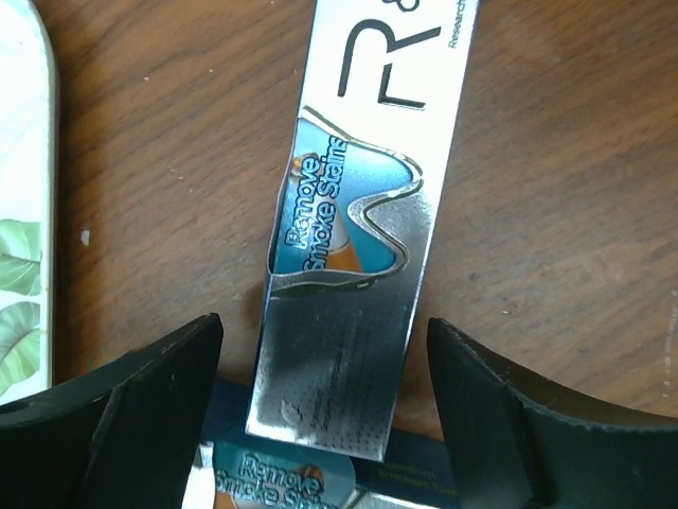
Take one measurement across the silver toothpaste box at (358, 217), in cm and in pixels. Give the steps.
Physical size: about 4.8 cm
Endpoints: (278, 202), (432, 232)
Apparent size = sqrt((432 - 278)^2 + (232 - 202)^2) = 157 px
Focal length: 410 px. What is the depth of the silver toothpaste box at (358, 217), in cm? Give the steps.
Depth = focal length * physical size / apparent size = 410 * 4.8 / 157 = 12.5 cm
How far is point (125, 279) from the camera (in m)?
0.171
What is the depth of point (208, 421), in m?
0.144
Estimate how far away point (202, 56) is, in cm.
15.9
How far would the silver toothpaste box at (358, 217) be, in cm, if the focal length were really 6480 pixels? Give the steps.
Depth = focal length * physical size / apparent size = 6480 * 4.8 / 157 = 198.1 cm
